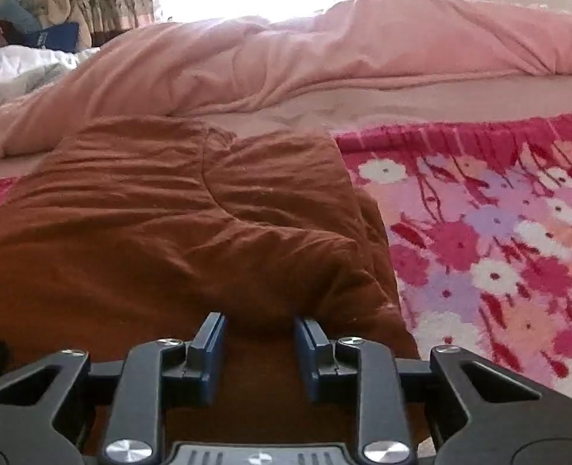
- depth of point (x=533, y=177): 15.9 inches
- depth of point (x=263, y=144): 11.6 inches
- depth of point (x=533, y=255): 12.2 inches
- depth of point (x=273, y=5): 106.3 inches
- depth of point (x=323, y=52): 30.9 inches
- depth of point (x=149, y=72): 29.0 inches
- camera-to-point (x=460, y=455) distance: 2.2 inches
- line length point (x=533, y=177) to point (x=323, y=52): 20.0 inches
